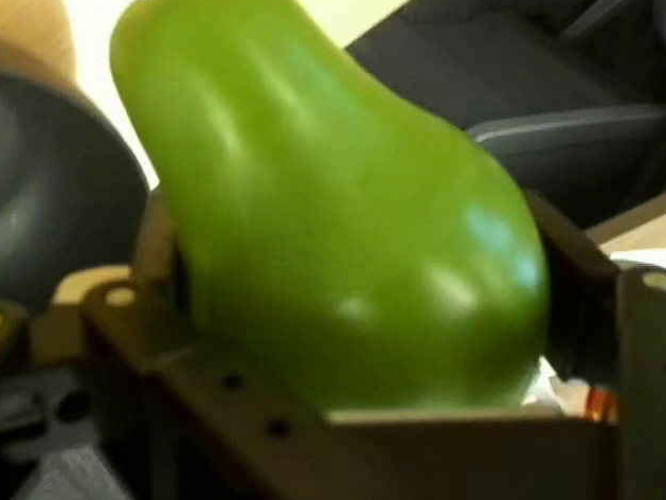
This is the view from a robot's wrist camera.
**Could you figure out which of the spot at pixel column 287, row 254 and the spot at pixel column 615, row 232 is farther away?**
spot at pixel column 615, row 232

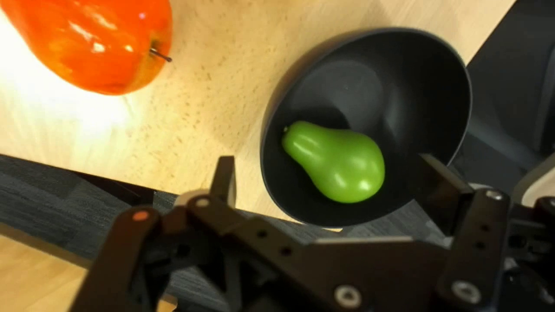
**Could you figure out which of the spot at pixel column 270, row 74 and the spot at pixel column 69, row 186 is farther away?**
spot at pixel column 69, row 186

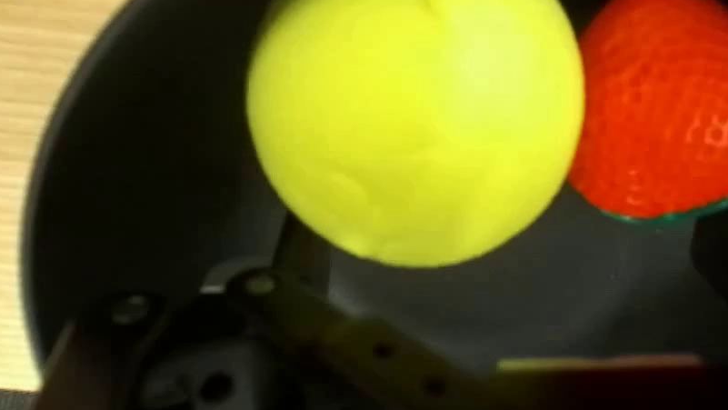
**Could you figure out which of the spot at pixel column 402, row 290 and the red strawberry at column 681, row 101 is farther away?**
spot at pixel column 402, row 290

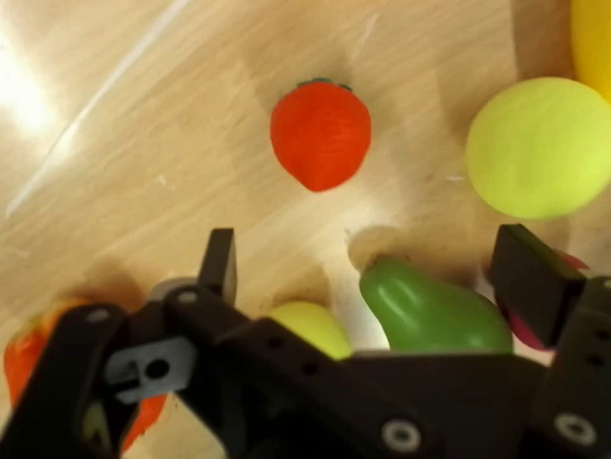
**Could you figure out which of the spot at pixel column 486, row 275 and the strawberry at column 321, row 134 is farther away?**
spot at pixel column 486, row 275

